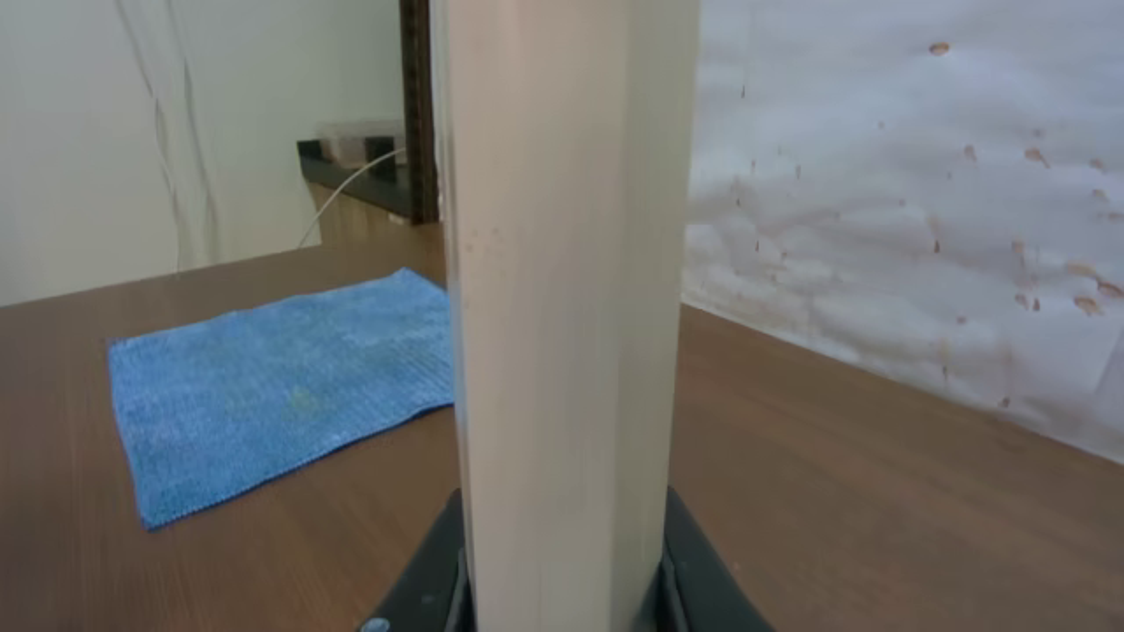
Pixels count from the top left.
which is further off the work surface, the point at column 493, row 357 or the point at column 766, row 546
The point at column 493, row 357
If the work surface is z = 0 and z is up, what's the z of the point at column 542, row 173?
23.4 cm
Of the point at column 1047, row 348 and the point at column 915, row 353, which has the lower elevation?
The point at column 915, row 353
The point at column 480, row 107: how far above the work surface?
24.0 cm
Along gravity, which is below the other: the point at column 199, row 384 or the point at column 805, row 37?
The point at column 199, row 384
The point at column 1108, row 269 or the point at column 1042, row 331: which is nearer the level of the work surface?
The point at column 1042, row 331
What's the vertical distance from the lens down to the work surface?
24.4 cm
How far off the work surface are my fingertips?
17.2 cm
